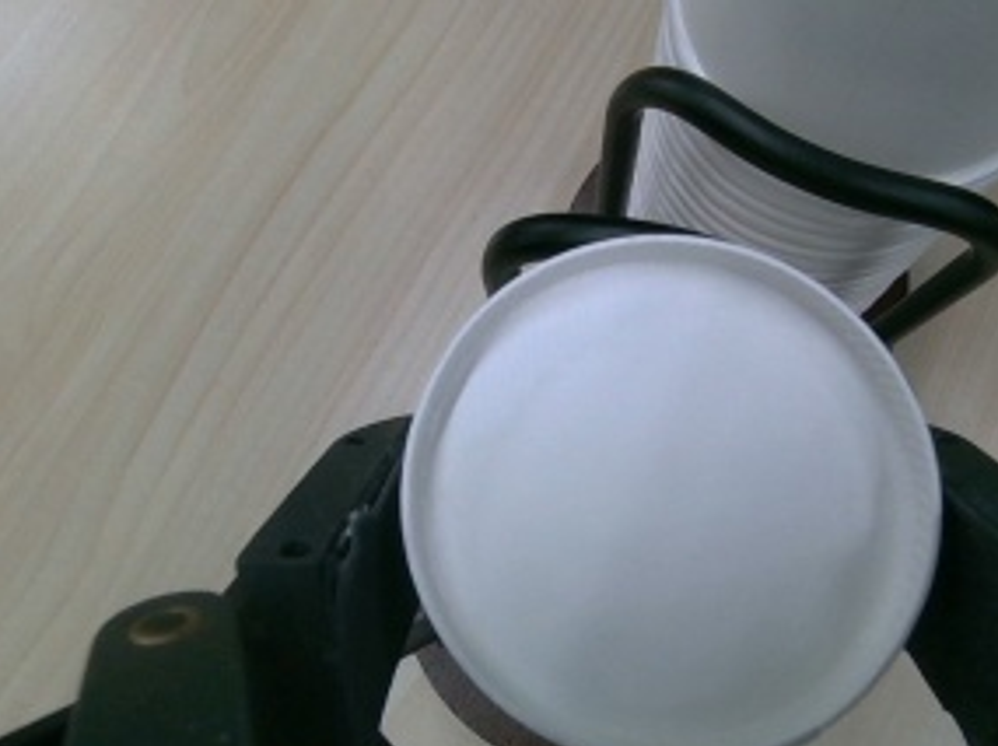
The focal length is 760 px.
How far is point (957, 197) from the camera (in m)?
0.108
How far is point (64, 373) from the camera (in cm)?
23.4
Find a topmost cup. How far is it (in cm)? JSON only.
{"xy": [919, 85], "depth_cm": 10.9}
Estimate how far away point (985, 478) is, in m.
0.080
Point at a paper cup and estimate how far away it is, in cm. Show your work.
Pixel: (670, 499)
Edge pixels: (404, 502), (936, 502)
Span in pixels = 936 - 404 = 532 px
Physical span ≈ 5.4 cm
Depth = focal length * physical span / span in pixels = 760 * 5.4 / 532 = 7.7 cm
